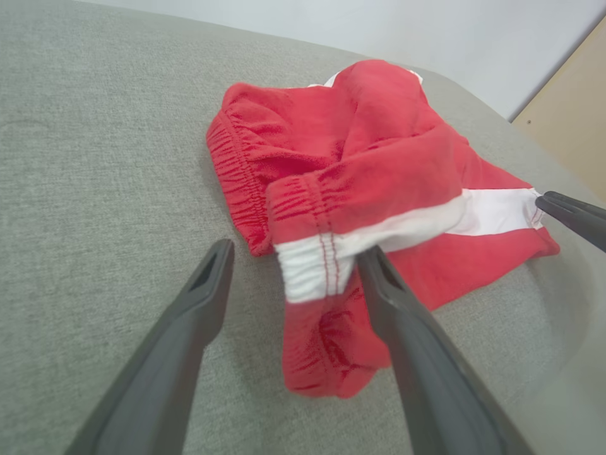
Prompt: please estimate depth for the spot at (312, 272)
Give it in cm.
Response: Approximately 10.0 centimeters.

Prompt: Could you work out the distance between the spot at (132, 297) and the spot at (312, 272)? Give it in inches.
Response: Straight line: 3.0 inches.

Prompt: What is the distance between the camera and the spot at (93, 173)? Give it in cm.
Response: Looks like 14.4 centimeters.

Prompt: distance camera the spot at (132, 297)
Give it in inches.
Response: Somewhere near 4.6 inches.

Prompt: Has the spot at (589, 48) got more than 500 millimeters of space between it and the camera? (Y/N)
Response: Y

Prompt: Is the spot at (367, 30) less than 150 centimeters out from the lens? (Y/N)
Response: Y

